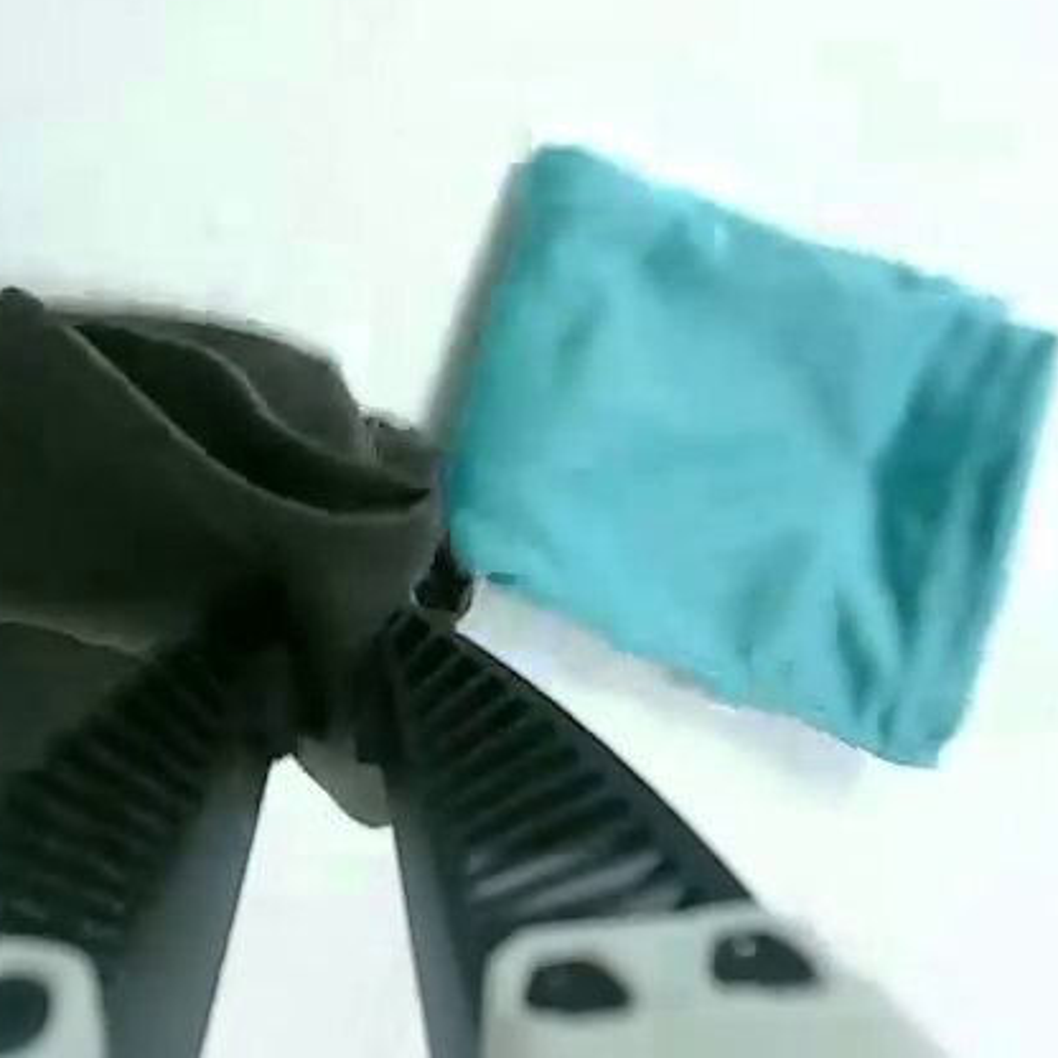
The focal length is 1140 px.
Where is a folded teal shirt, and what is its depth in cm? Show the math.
Location: (738, 448)
Opposite edges: (453, 351), (1008, 552)
Apparent size = √((1008 − 453)² + (552 − 351)²) = 590 px
Physical size ≈ 16.5 cm
Depth = focal length × physical size ÷ apparent size = 1140 × 16.5 ÷ 590 = 31.9 cm
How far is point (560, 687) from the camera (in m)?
0.325
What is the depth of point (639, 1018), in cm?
7.0
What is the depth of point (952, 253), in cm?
37.7
